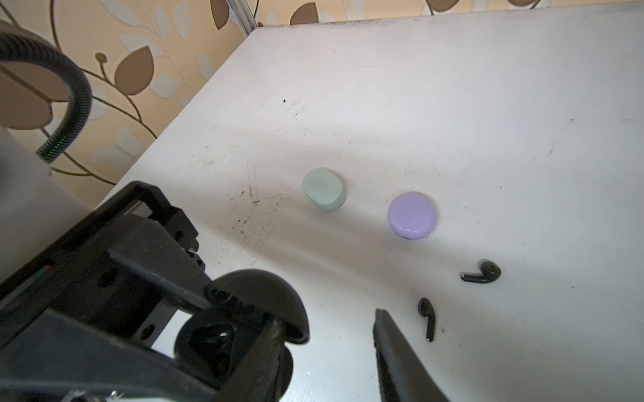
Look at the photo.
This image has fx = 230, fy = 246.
Q1. Before grasping the lilac case at (412, 216), should you move the gripper right?
A1. yes

Q2. what sideways move puts the gripper in line with the black charging case at (258, 299)? Measure in cm.
A2. left by 3 centimetres

Q3. How far ahead of your fingertips is the closed mint case at (323, 194), counting only the way the gripper faces? Measure in cm.
A3. approximately 18 centimetres

Q4. Along the approach vector, what's the offset from the TCP to the lilac case at (412, 216)? Measure in cm.
A4. approximately 14 centimetres

